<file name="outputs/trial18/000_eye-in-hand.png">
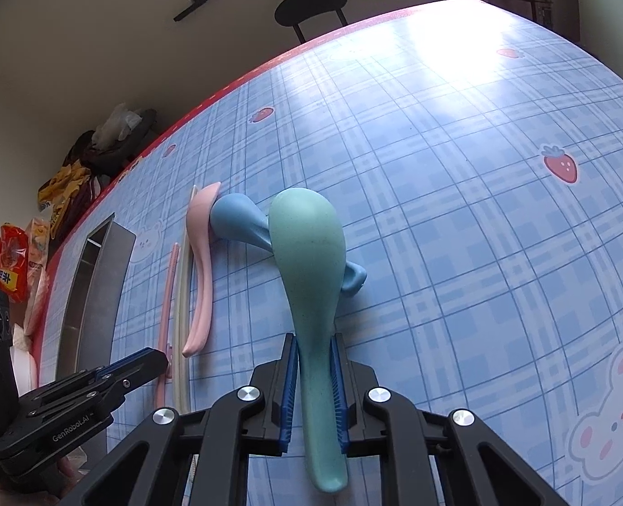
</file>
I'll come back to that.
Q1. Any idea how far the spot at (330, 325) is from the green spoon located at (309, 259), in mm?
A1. 30

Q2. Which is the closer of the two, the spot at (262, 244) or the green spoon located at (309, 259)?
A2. green spoon located at (309, 259)

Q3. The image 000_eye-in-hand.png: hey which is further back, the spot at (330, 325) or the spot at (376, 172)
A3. spot at (376, 172)

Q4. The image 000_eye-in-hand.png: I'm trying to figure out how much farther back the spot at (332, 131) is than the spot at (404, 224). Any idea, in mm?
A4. 62

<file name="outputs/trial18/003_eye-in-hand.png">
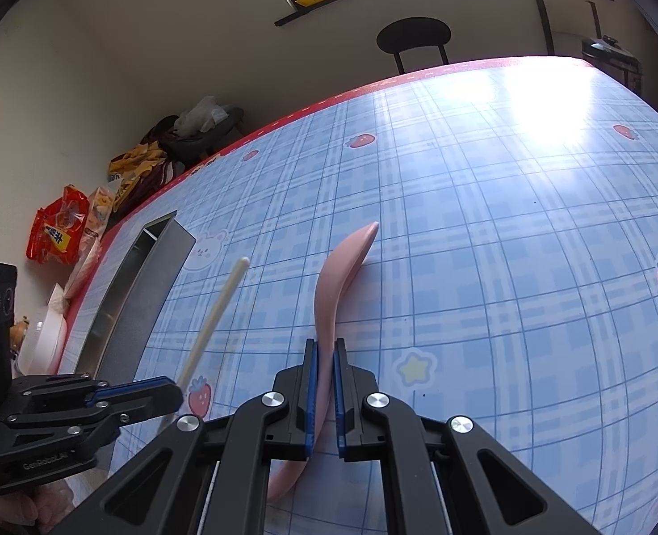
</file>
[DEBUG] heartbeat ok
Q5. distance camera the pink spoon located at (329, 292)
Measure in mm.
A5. 118

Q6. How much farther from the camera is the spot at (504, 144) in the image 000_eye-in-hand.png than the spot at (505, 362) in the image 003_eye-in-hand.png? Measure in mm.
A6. 41

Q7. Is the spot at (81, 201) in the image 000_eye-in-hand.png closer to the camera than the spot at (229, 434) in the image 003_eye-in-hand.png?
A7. No.

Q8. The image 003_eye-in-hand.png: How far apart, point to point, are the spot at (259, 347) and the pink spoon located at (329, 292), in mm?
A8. 66

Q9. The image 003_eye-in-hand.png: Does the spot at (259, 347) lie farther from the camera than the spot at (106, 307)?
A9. No.

